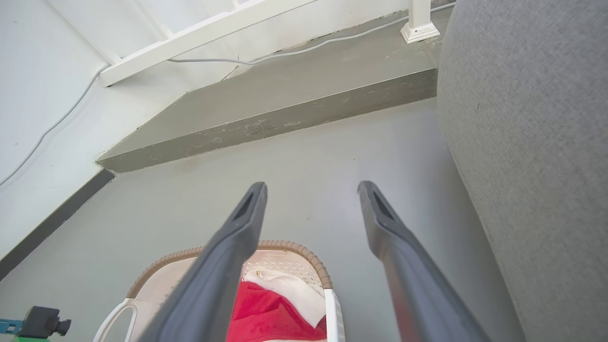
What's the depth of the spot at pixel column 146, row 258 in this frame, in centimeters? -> Somewhere near 52.1 centimeters.
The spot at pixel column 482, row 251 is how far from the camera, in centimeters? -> Somewhere near 31.3 centimeters.
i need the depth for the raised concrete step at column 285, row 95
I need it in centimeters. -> I'd estimate 57.6 centimeters.
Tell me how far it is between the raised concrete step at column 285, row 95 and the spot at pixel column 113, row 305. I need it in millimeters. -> Somewhere around 601 millimeters.
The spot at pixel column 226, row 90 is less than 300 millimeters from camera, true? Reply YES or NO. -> NO
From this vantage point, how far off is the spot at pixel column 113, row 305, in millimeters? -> I'd say 472 millimeters.
